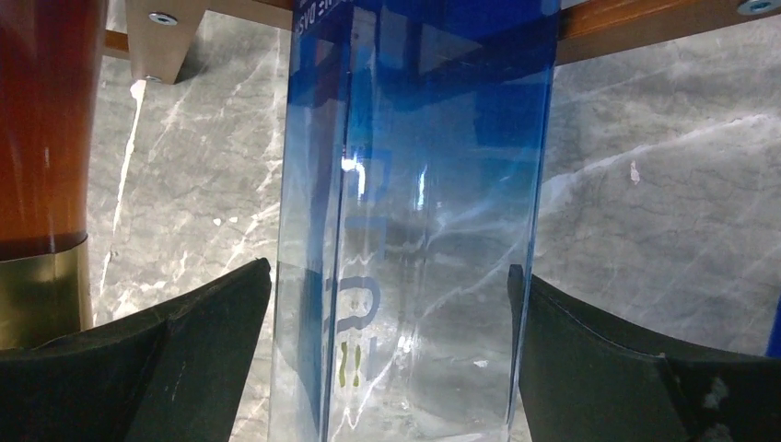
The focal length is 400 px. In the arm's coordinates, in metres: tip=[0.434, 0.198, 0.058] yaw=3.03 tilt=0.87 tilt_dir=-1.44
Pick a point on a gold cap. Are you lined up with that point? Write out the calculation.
Gold cap: pixel (44, 281)
Spot straight below the gripper: (382, 269)
Gap right in the image ≈ -0.046 m
Gap up in the image ≈ 0.008 m, after correcting for the viewing angle (in raw pixels, the point is below the landing spot)
Image right, in the arm's axes = (cos(yaw), sin(yaw)) = (cos(3.03), sin(3.03)) = (-0.994, 0.111)
Image up, in the arm's axes = (-sin(yaw), cos(yaw)) = (-0.111, -0.994)
Move = gap right × image right + gap up × image up = -0.046 × (-0.994, 0.111) + 0.008 × (-0.111, -0.994) = (0.045, -0.013) m
New position = tip + move = (0.434, 0.198) + (0.045, -0.013) = (0.479, 0.185) m
Distance to move = √(0.045² + (-0.013)²) = 0.047 m
Lined up (within 0.02 m)? 0.047 ≥ 0.02, so no
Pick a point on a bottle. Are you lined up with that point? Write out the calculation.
Bottle: pixel (421, 75)
Spot straight below the gripper: (382, 269)
Gap right in the image ≈ 0.025 m
Gap up in the image ≈ 0.055 m
Image right, in the arm's axes = (cos(yaw), sin(yaw)) = (cos(3.03), sin(3.03)) = (-0.994, 0.111)
Image up, in the arm's axes = (-sin(yaw), cos(yaw)) = (-0.111, -0.994)
Move = gap right × image right + gap up × image up = 0.025 × (-0.994, 0.111) + 0.055 × (-0.111, -0.994) = (-0.031, -0.052) m
New position = tip + move = (0.434, 0.198) + (-0.031, -0.052) = (0.403, 0.146) m
Distance to move = √((-0.031)² + (-0.052)²) = 0.061 m
Lined up (within 0.02 m)? 0.061 ≥ 0.02, so no
